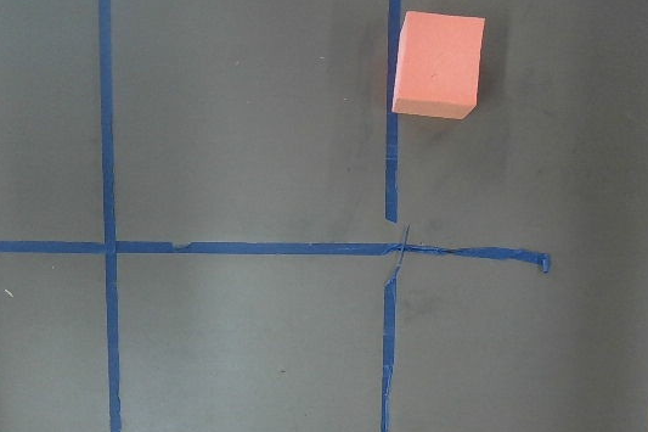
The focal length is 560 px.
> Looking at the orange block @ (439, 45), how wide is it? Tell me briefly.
Approximately 59 millimetres.
